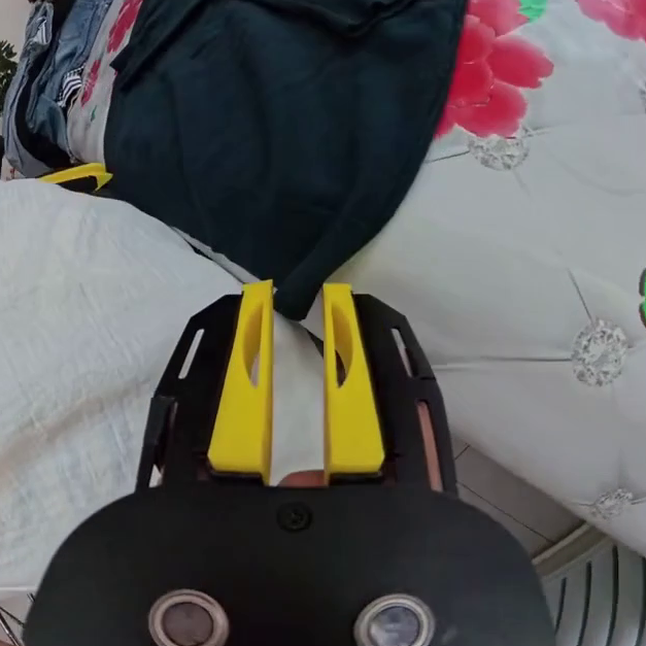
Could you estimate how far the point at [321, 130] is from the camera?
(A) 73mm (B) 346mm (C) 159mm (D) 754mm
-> C
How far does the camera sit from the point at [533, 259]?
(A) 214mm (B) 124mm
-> B
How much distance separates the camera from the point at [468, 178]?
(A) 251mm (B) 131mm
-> B
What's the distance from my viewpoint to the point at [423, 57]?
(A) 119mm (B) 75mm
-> A
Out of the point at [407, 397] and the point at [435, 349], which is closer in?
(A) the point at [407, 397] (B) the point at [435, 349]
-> A
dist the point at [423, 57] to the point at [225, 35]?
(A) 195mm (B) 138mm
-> A
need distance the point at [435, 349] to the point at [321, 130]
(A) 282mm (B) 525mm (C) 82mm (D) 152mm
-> D
